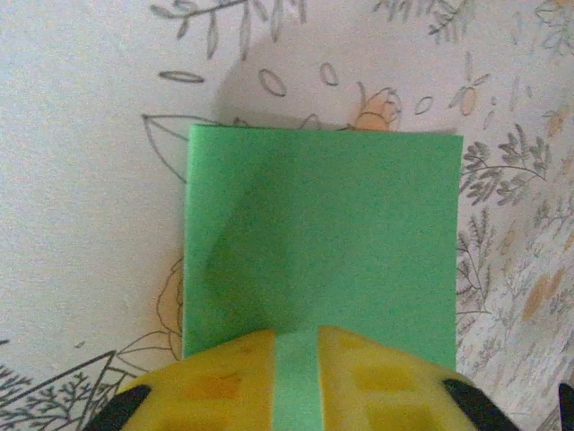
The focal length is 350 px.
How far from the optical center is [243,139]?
7.1cm

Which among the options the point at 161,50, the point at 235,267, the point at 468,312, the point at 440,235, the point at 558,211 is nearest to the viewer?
the point at 161,50

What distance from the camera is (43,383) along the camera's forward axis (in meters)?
0.062

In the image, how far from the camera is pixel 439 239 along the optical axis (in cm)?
11.9

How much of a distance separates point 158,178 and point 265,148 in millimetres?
23

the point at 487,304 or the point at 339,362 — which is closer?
the point at 339,362

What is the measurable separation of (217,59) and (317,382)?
0.288 feet

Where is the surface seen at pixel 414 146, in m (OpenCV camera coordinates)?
(0.037, -0.021, 0.104)

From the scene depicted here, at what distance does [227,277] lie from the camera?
0.257 ft

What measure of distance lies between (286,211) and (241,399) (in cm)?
4.0

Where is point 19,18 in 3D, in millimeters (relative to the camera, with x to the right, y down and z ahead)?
(-36, -26, 46)

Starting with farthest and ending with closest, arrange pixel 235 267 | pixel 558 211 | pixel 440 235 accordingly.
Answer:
pixel 558 211
pixel 440 235
pixel 235 267

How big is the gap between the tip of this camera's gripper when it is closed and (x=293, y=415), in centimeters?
2.4

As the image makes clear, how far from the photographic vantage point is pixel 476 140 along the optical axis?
0.130m

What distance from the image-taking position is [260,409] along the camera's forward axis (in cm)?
5.8

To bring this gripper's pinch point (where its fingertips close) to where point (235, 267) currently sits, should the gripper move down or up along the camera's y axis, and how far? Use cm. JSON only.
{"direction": "up", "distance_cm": 2.3}

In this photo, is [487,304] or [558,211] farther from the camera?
[558,211]

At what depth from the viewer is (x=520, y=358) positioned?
0.938 feet

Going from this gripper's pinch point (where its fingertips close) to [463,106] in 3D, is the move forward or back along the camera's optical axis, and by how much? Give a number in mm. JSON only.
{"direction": "forward", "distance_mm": 24}

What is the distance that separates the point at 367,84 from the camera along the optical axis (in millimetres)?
88

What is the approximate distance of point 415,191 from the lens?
108 millimetres

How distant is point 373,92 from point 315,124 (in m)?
0.021

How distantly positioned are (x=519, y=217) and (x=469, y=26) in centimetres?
11.8

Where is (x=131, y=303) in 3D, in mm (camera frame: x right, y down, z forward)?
(-31, 17, 68)

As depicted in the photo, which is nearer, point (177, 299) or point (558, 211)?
point (177, 299)

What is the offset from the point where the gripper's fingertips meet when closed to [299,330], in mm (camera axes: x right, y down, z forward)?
(1, -4, 0)

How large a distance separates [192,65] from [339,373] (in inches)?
2.48
